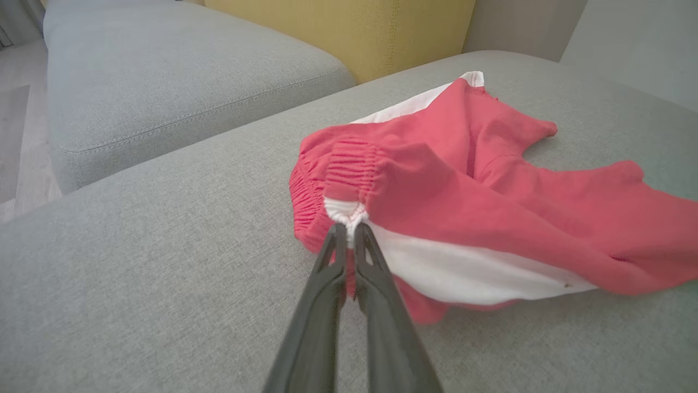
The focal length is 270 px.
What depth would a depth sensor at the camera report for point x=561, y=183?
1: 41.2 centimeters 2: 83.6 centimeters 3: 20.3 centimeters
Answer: 3: 20.3 centimeters
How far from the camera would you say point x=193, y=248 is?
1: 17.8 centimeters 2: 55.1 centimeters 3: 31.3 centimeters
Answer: 1: 17.8 centimeters
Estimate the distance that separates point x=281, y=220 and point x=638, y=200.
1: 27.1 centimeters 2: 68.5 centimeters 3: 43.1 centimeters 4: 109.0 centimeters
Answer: 1: 27.1 centimeters
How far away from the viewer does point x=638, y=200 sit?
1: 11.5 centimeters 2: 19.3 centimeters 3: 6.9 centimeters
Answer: 2: 19.3 centimeters
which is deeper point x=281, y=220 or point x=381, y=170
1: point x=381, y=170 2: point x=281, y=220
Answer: 2: point x=281, y=220
